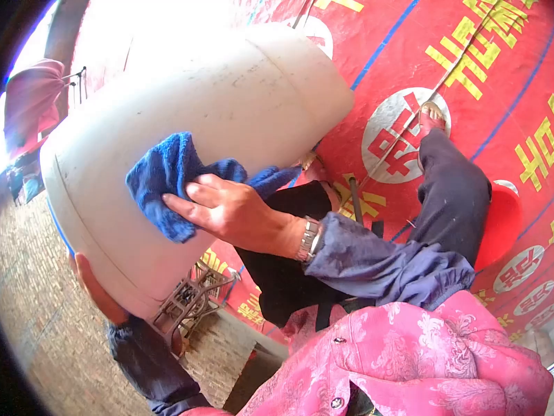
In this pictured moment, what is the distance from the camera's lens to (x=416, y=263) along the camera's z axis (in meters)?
0.205

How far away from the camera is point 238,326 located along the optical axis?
2076mm

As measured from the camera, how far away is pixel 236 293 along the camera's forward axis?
66.65 inches

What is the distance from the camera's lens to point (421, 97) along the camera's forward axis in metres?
0.523

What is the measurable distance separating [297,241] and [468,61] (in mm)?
805

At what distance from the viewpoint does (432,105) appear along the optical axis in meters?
0.507

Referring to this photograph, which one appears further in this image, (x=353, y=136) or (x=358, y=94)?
(x=353, y=136)

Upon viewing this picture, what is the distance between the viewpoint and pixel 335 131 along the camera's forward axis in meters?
0.719

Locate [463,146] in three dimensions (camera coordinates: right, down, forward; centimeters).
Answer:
(65.7, -23.0, 52.4)

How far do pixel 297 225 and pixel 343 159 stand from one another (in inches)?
22.98

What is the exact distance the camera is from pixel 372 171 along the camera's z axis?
0.724m

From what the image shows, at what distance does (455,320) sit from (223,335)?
250.3 centimetres

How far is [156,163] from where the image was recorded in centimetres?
22.8

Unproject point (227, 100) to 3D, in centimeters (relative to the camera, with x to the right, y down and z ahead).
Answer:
(-8.5, -17.1, 30.9)

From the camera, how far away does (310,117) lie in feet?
1.286

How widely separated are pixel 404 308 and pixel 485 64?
82.6cm

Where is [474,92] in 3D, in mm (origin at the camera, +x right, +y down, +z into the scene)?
(646, -405, 403)

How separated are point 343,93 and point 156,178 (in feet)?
1.494

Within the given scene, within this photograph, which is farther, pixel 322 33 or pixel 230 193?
pixel 322 33

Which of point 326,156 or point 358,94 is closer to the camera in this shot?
point 358,94

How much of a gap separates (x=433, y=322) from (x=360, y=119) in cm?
67.9
